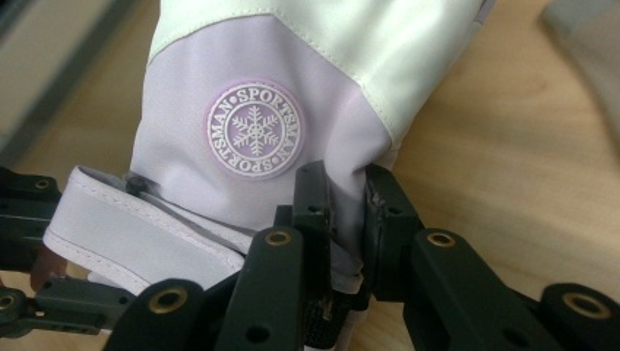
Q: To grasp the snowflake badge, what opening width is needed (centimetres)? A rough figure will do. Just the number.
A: 3
